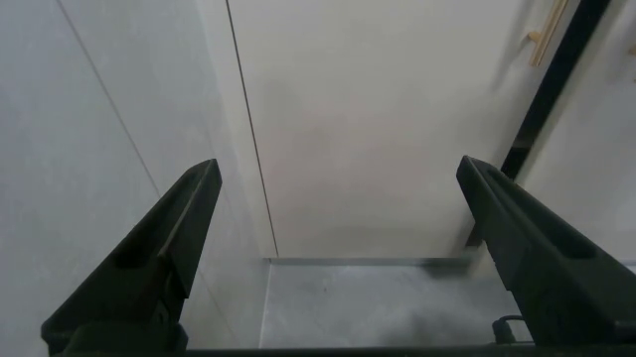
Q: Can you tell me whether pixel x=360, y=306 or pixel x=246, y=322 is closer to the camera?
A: Pixel x=246, y=322
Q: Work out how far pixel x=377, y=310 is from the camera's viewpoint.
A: 69cm
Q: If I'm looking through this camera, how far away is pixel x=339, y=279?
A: 73cm
